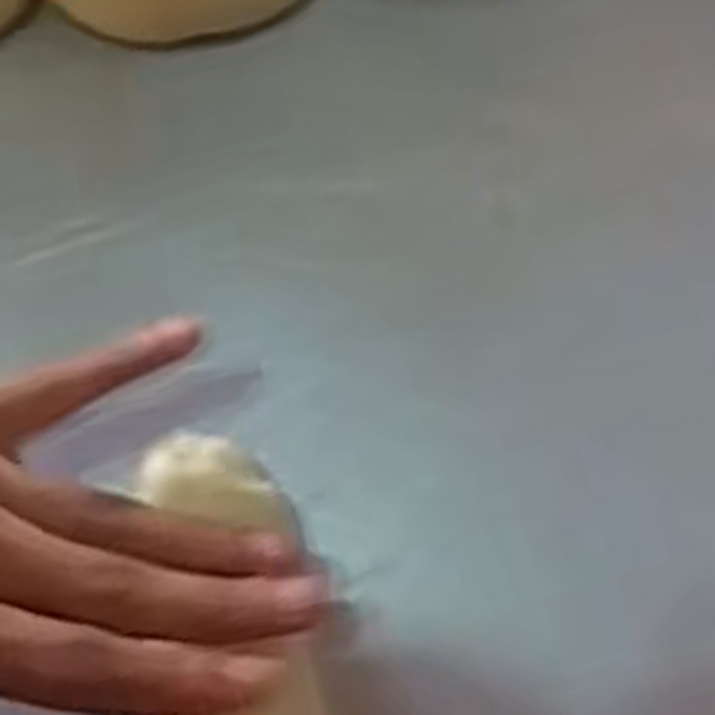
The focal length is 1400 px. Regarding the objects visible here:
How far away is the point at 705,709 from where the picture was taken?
37.6 cm

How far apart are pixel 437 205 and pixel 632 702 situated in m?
0.154

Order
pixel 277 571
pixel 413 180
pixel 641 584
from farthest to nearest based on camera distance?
1. pixel 413 180
2. pixel 641 584
3. pixel 277 571

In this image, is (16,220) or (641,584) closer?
(641,584)

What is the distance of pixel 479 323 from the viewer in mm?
415

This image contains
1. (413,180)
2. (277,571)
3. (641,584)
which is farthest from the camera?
(413,180)

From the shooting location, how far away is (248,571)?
0.342m

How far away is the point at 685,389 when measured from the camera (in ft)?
1.327

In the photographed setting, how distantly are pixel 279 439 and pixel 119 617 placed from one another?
0.090 metres

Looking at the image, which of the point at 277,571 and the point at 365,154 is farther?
the point at 365,154

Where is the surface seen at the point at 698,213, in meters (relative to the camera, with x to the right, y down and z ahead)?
(0.103, -0.043, 0.417)

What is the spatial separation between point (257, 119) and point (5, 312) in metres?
0.095

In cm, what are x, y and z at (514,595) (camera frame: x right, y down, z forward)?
(4.3, 6.5, 38.8)

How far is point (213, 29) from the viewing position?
1.421 ft

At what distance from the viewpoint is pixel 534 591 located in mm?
388

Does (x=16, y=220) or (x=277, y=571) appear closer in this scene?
(x=277, y=571)

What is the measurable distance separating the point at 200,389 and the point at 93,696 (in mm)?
114

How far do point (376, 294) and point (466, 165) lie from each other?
0.161ft

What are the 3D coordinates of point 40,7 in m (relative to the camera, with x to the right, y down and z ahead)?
(-0.099, -0.110, 0.438)

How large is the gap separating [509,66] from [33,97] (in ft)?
0.487

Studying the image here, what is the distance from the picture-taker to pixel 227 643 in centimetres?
33.3

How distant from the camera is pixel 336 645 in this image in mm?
382

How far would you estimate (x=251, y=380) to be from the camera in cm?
40.9
